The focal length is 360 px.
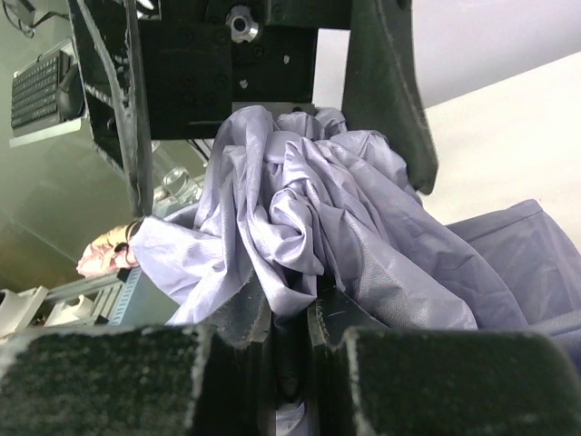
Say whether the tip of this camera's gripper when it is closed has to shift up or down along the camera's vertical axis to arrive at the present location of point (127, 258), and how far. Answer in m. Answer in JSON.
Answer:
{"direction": "down", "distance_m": 0.082}

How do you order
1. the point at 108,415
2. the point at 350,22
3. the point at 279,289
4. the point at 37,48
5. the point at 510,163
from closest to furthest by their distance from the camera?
the point at 108,415, the point at 279,289, the point at 350,22, the point at 510,163, the point at 37,48

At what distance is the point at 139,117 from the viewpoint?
11.8 centimetres

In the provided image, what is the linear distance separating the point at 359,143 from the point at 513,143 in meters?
0.54

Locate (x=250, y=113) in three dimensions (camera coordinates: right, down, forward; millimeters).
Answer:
(-16, -39, 140)

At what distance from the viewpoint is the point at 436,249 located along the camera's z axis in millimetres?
147

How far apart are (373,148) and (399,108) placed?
0.02 metres

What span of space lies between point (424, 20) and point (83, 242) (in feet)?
5.05

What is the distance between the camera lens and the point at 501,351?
0.03 m

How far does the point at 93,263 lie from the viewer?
2.752 feet

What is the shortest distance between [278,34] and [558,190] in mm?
490

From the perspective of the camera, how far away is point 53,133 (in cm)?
72.6

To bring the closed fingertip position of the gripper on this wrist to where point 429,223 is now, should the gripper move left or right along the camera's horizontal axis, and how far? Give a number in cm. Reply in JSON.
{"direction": "right", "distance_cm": 5.6}

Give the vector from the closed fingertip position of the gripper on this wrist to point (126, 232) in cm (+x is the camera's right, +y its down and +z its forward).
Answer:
(-39.0, 2.7, 70.6)

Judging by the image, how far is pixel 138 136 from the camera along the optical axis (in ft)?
0.39

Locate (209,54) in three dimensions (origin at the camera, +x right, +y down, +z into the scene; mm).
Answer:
(-35, -70, 157)

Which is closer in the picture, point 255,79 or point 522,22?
point 255,79

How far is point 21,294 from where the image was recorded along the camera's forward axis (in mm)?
892

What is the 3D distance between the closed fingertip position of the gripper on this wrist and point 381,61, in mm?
92

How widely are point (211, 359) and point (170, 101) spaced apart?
5.92 inches

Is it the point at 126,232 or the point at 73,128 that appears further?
the point at 126,232

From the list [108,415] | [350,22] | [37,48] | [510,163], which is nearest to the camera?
[108,415]

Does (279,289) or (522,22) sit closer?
(279,289)

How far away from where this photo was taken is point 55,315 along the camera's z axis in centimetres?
84.8

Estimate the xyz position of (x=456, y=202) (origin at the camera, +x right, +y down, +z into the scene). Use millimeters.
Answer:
(256, -19, 549)

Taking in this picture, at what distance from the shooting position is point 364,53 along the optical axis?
0.16 m

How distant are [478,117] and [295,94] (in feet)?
1.90
